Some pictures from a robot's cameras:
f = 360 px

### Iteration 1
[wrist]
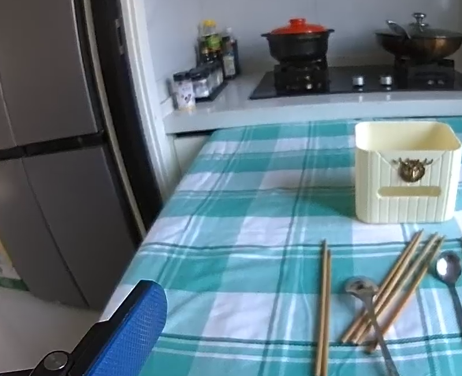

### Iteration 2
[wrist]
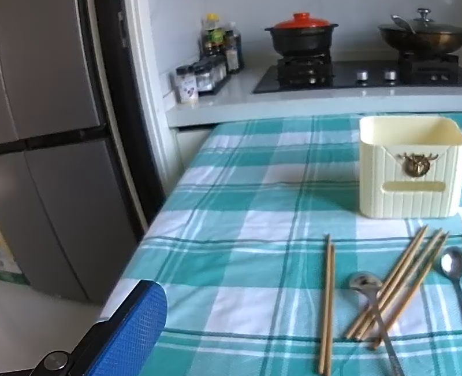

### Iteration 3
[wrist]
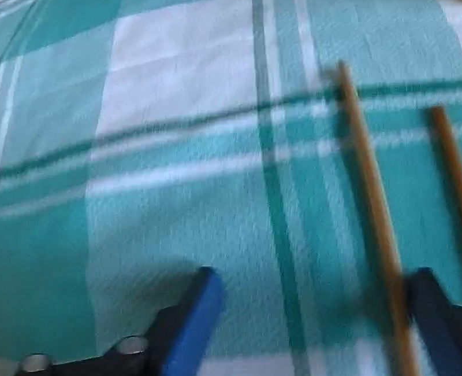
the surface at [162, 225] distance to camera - 13.6 centimetres.
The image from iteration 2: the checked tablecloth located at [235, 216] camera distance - 59.1 centimetres.
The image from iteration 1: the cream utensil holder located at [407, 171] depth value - 45.5 centimetres.
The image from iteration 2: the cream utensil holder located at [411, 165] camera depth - 44.8 centimetres.
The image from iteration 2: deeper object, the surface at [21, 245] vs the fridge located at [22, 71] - The surface at [21, 245].
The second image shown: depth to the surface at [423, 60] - 98.5 centimetres.
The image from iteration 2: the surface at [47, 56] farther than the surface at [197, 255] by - 43.4 centimetres.
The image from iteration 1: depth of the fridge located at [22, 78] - 100.9 centimetres.
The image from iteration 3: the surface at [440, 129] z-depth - 12.3 centimetres.
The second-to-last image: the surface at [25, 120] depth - 109.1 centimetres.
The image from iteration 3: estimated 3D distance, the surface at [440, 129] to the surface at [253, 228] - 8.4 centimetres.
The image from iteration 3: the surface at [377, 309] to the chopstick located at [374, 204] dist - 3.7 centimetres.
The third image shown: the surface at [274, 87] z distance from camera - 14.6 centimetres.
